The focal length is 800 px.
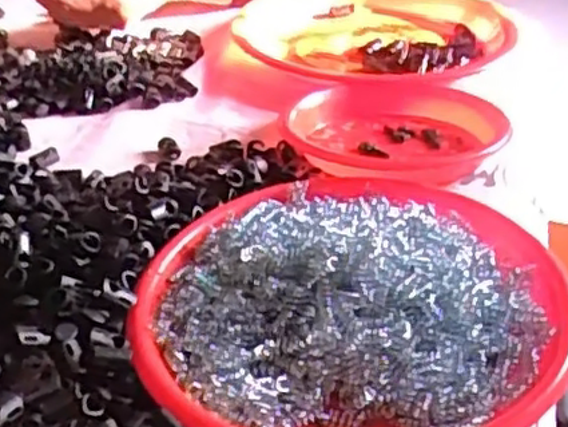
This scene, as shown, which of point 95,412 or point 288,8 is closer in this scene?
point 95,412

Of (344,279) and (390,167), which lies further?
(390,167)

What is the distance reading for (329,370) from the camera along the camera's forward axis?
0.387 m

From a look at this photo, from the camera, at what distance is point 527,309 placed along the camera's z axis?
1.355ft

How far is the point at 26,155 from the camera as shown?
0.603m

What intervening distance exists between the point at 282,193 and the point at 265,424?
0.179 meters

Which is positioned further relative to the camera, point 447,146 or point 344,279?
point 447,146

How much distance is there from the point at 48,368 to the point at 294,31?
52.1 centimetres

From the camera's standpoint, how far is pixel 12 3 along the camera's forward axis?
0.842 m

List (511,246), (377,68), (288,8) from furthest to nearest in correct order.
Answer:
(288,8) > (377,68) > (511,246)

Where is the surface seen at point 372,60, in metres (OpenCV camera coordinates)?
(0.082, -0.140, 0.740)

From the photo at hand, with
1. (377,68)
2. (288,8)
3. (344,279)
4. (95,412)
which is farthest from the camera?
(288,8)

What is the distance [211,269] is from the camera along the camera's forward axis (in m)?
0.446

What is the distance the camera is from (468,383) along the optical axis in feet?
1.238

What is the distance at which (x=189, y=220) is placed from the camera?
498 millimetres

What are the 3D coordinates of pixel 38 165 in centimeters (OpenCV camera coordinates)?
(-17.1, -3.3, 58.6)

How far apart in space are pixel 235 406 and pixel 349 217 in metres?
0.147

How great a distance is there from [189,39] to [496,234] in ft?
1.347

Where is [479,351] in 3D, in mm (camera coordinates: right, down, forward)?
(98, 69, 396)

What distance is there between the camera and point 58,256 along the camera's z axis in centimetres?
45.7

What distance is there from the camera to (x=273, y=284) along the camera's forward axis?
1.377 feet

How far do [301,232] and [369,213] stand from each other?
0.176ft

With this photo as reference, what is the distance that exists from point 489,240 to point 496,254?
0.018m
